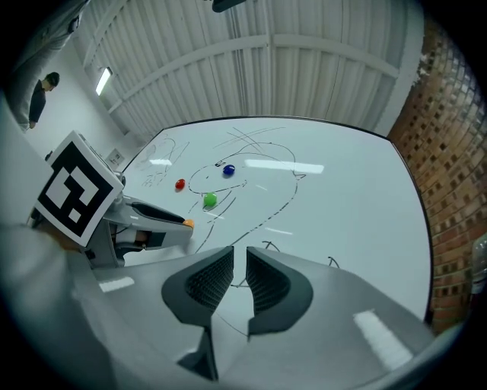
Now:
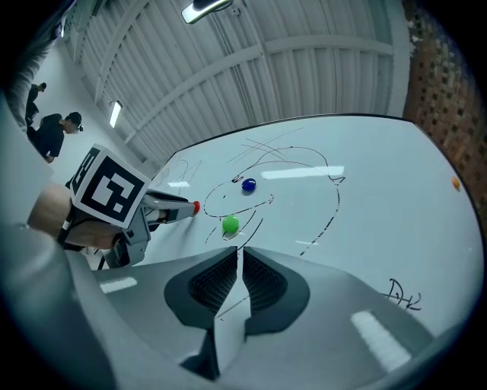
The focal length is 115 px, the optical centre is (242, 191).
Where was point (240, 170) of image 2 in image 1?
[223, 156]
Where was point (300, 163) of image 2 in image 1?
[273, 158]
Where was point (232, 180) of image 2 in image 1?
[215, 164]
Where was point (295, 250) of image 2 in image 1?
[256, 223]
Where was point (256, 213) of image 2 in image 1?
[231, 193]
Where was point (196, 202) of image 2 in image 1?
[182, 180]
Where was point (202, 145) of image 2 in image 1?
[191, 127]
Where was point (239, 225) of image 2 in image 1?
[216, 200]
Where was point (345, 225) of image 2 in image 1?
[297, 210]
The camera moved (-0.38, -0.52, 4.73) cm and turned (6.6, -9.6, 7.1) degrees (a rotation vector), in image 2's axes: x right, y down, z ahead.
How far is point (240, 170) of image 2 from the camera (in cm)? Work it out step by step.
Same point in image 1: (223, 156)
Lens distortion: small
Corrected for the turn = (223, 156) rotated by (-6.6, 9.6, -7.1) degrees = (239, 172)
Parallax in y = 172 - 170 = 2 px, too small to triangulate
Depth by eye ≈ 26.8 cm
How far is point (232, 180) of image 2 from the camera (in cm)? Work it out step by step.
Same point in image 1: (215, 164)
Lens distortion: small
Corrected for the turn = (215, 164) rotated by (-6.6, 9.6, -7.1) degrees = (233, 180)
Parallax in x = 233 - 232 = 1 px, too small to triangulate
Depth by eye ≈ 25.6 cm
